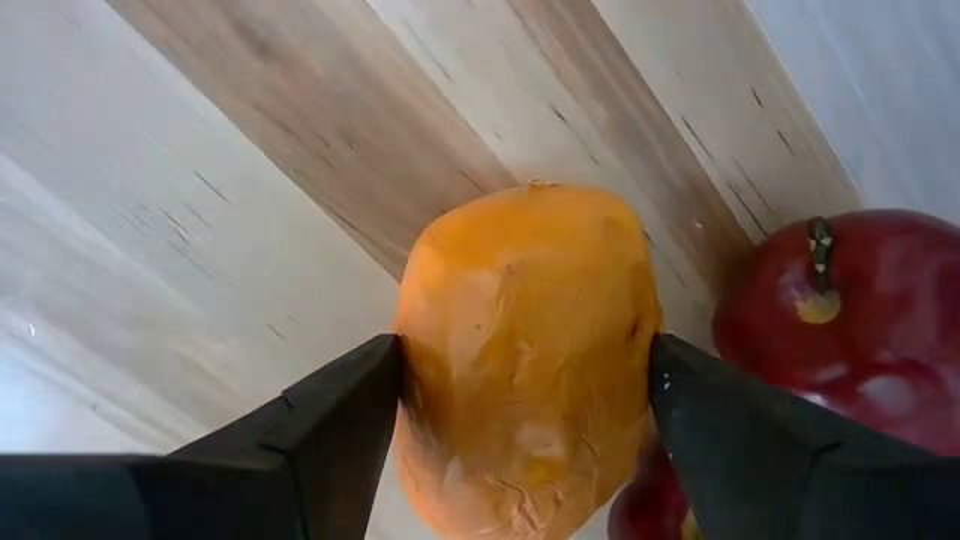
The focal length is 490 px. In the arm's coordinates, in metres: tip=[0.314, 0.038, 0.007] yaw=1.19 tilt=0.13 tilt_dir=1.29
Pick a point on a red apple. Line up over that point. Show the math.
Red apple: pixel (837, 315)
Where the gripper would land: (528, 358)
Error right in the picture ≈ 0.070 m
Error up in the picture ≈ 0.009 m
Picture right, in the arm's axes = (cos(yaw), sin(yaw)) = (cos(1.19), sin(1.19)) = (0.372, 0.928)
Picture up, in the arm's axes = (-sin(yaw), cos(yaw)) = (-0.928, 0.372)
Move = error right × picture right + error up × picture up = 0.070 × (0.372, 0.928) + 0.009 × (-0.928, 0.372) = (0.018, 0.068) m
Goal = tip + move = (0.314, 0.038) + (0.018, 0.068) = (0.332, 0.106) m
Length of the move = √(0.018² + 0.068²) = 0.070 m
Lined up to begin with (within 0.02 m)? 0.070 ≥ 0.02, so no
